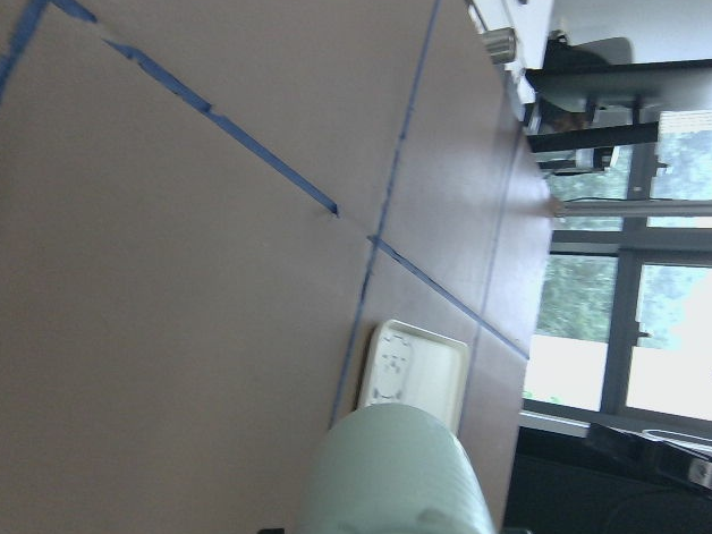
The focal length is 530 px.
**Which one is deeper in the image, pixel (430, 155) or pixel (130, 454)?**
pixel (430, 155)

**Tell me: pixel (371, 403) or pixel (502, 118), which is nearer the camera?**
pixel (371, 403)

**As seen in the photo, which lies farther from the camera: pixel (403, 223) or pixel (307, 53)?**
pixel (403, 223)

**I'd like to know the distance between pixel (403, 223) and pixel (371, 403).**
18.9 centimeters

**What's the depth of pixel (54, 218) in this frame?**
29.5 centimeters

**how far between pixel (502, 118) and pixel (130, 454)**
64.6 centimeters

